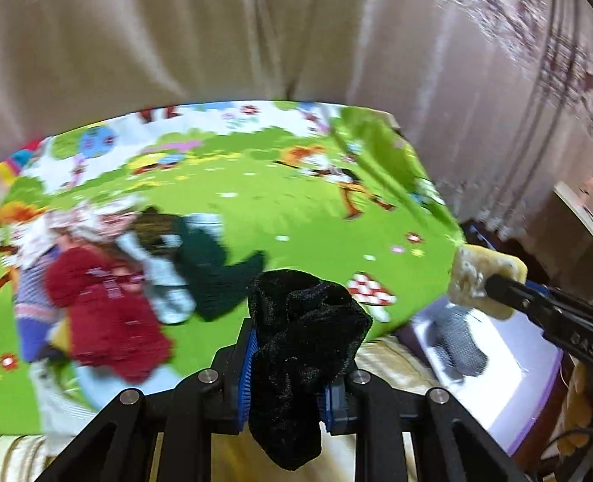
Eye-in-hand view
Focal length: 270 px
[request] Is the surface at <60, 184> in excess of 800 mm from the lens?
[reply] no
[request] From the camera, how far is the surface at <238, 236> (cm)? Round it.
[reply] about 35 cm
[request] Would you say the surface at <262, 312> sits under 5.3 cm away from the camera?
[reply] no
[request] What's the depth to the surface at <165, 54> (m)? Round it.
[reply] about 0.42 m
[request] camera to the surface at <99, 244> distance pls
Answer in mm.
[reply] about 200 mm
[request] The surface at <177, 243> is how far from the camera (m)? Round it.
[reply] about 0.24 m
